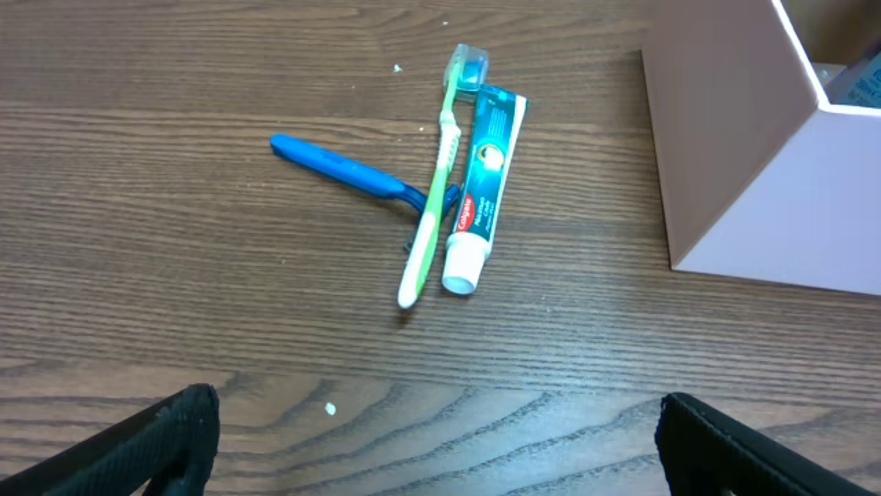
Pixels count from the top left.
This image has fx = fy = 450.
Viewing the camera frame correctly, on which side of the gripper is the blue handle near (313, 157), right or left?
left
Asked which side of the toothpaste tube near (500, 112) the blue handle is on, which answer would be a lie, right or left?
right
